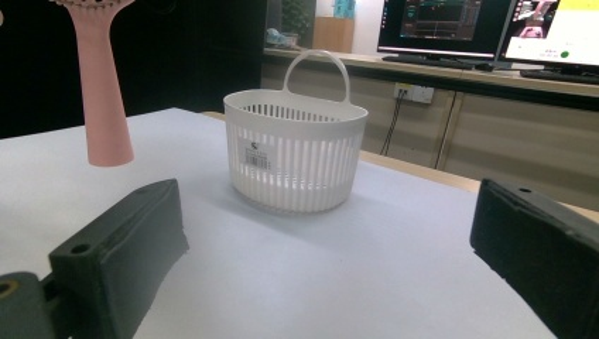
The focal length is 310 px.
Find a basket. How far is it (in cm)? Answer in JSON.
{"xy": [295, 150], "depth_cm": 28.5}
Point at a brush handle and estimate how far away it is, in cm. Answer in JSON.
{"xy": [102, 92], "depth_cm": 20.9}
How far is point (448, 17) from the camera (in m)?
1.561
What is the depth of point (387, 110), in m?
1.504
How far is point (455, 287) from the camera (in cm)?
23.7
